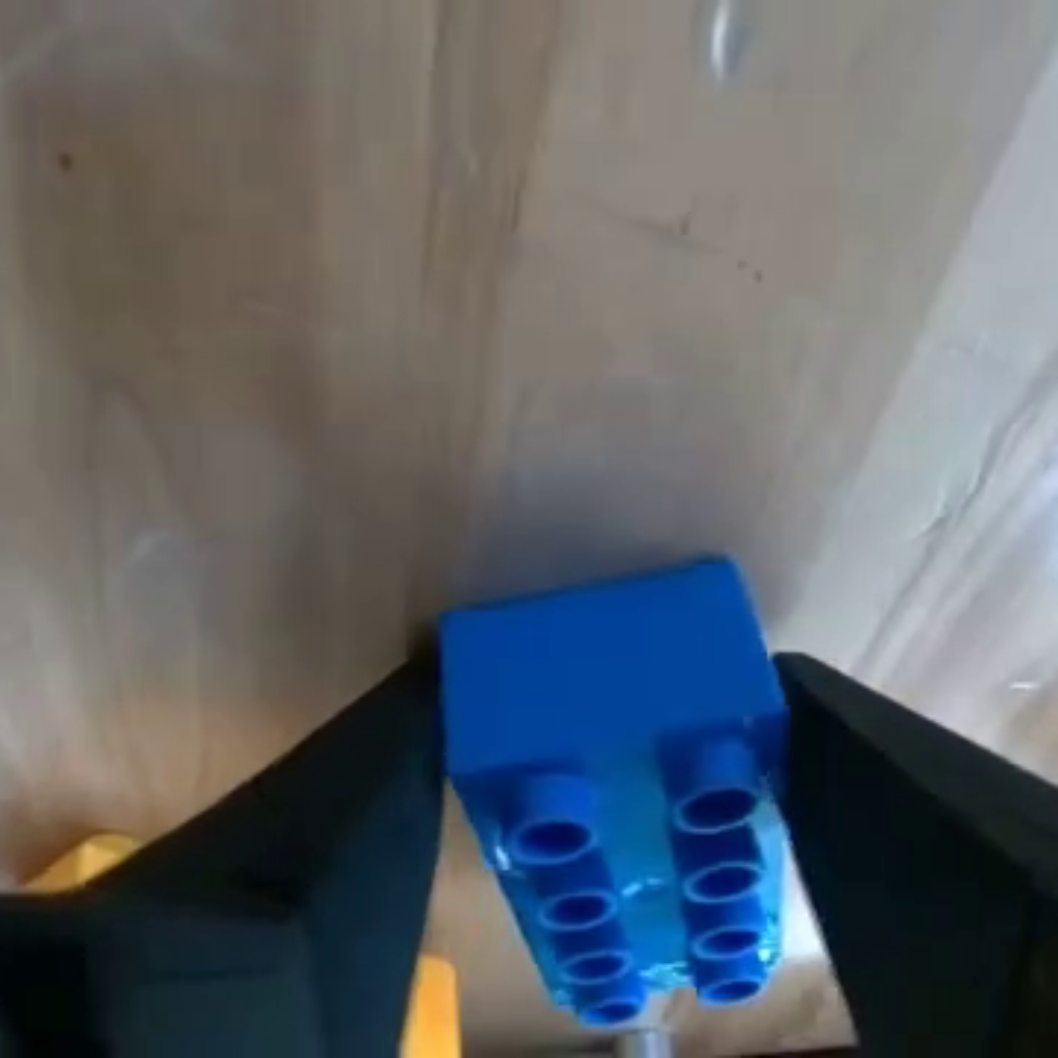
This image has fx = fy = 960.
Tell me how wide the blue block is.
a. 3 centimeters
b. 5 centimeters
a. 3 centimeters
